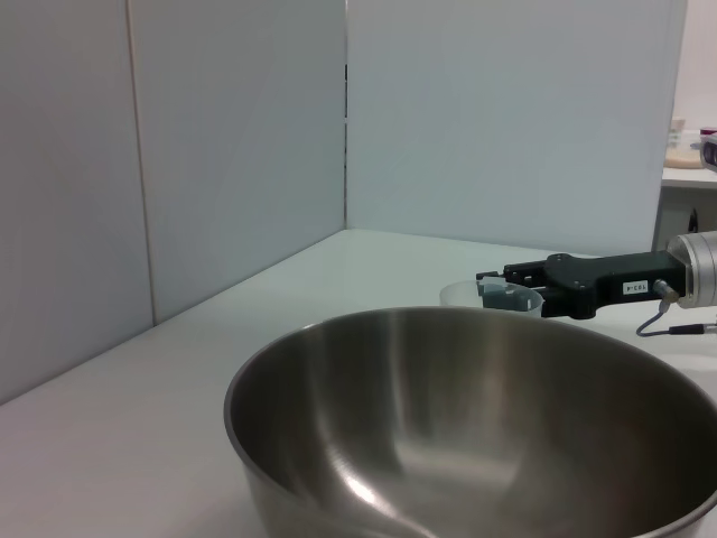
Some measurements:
* **less depth (pixel x=545, y=516 vs pixel x=541, y=195):** pixel x=545, y=516
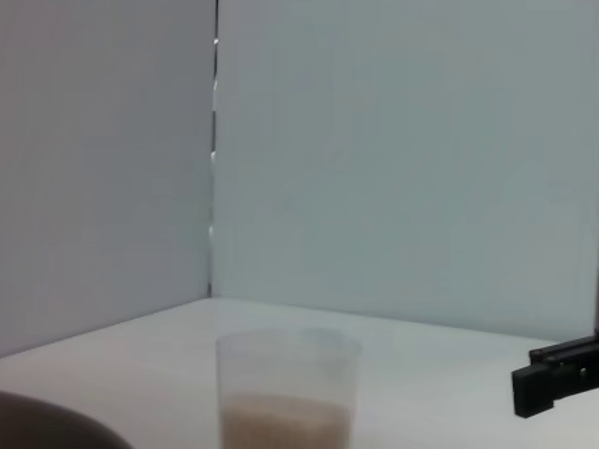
* **less depth (pixel x=362, y=92 vs pixel x=47, y=29):** pixel x=47, y=29
